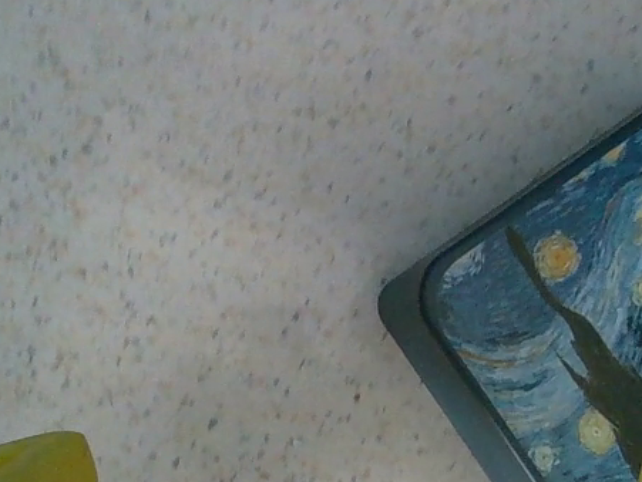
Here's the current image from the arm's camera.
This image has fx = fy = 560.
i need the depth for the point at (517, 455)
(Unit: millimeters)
137 mm.
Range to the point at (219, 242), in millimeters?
214 mm.
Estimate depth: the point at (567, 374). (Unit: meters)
0.140 m.
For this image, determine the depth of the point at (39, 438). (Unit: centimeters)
8.7 cm.
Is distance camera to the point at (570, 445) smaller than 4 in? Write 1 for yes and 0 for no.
0
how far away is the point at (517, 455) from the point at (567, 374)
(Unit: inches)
1.0 in.
